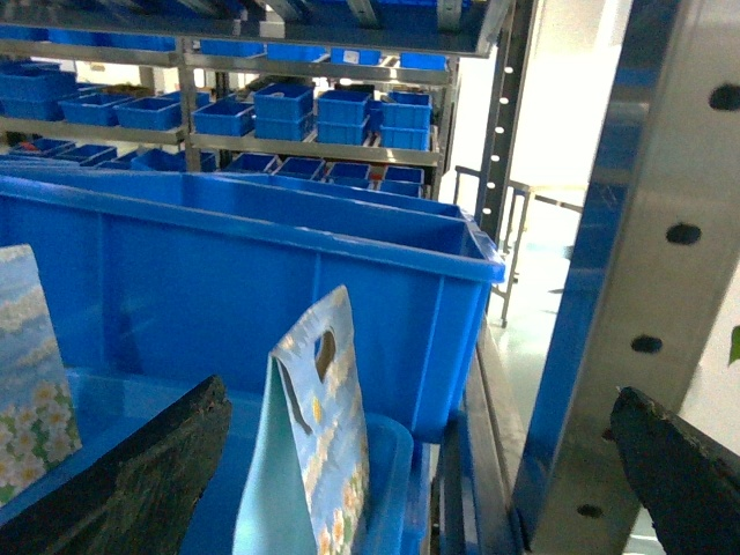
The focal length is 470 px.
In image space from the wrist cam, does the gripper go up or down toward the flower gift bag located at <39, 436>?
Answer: Down.
